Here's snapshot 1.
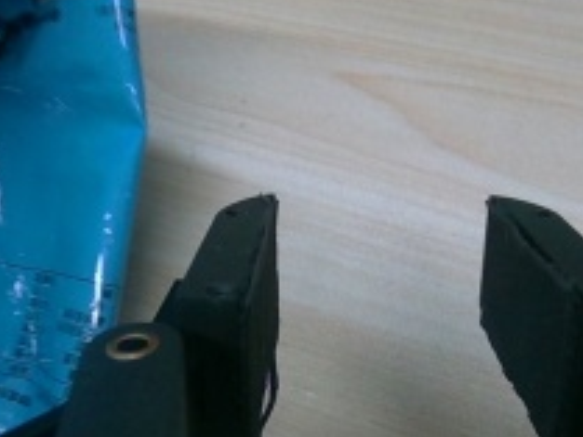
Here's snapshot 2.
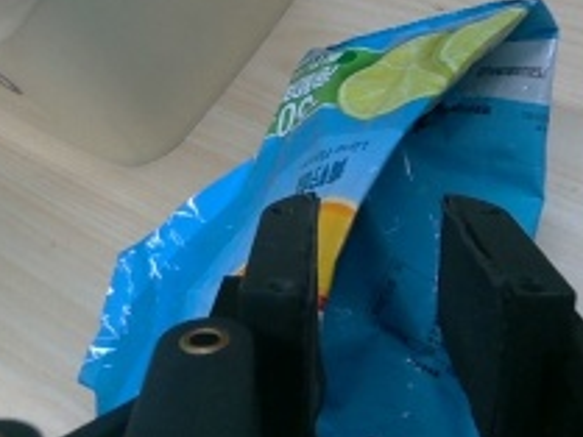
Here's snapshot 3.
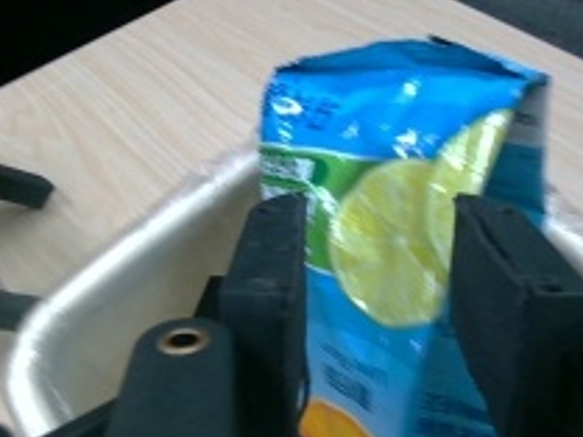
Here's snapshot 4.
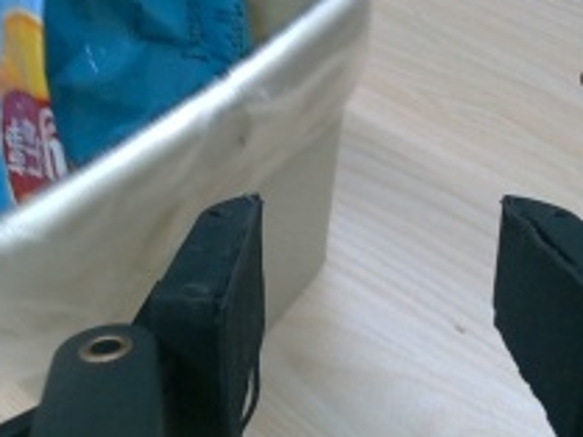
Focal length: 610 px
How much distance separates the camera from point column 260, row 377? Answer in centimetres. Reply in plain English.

Relative to the camera, point column 260, row 377 sits at a depth of 26.0 centimetres.

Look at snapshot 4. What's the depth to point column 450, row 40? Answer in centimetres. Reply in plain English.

From the lens, point column 450, row 40 is about 40.1 centimetres away.

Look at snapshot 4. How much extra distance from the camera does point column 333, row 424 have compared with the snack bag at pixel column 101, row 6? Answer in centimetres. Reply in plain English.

Along the viewing axis, point column 333, row 424 lies beyond the snack bag at pixel column 101, row 6 by 6.5 centimetres.

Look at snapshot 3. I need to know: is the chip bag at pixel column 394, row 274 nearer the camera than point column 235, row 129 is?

Yes

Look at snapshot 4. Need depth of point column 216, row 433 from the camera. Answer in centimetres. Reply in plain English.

The depth of point column 216, row 433 is 7.5 centimetres.

